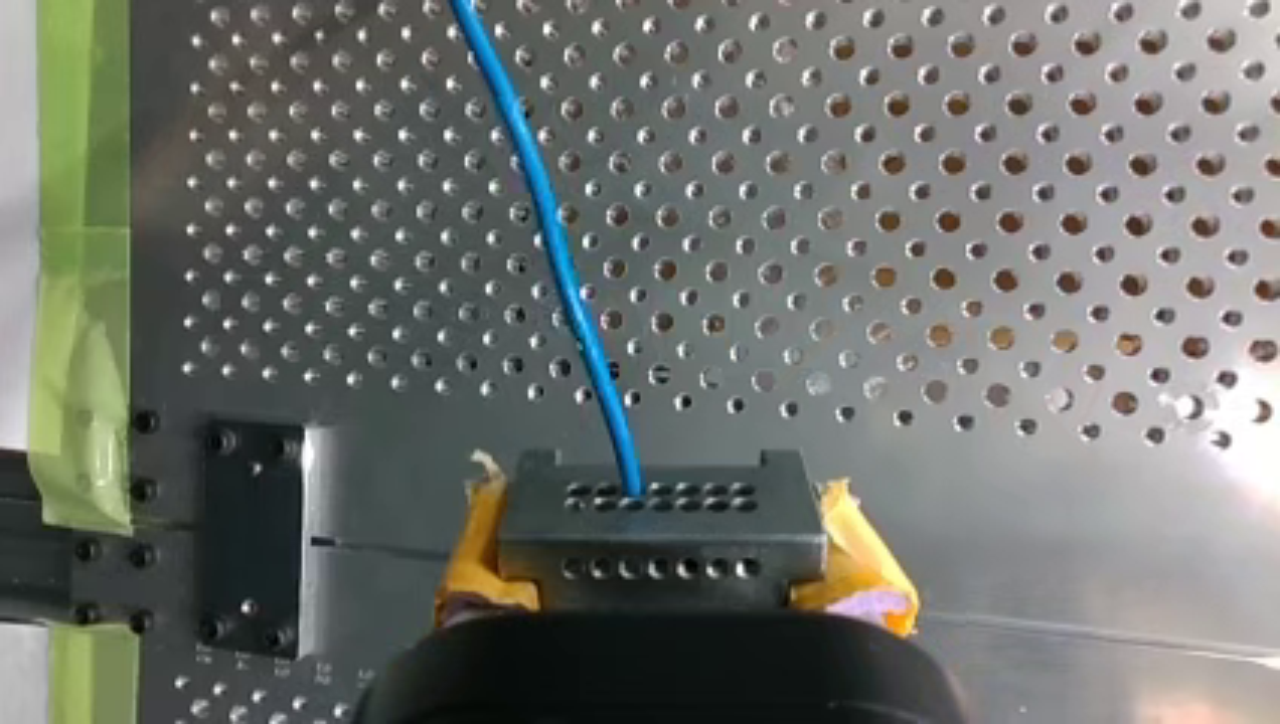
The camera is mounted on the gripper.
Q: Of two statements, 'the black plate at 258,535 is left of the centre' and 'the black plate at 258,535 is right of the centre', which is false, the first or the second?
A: the second
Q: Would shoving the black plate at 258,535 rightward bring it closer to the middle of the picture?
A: yes
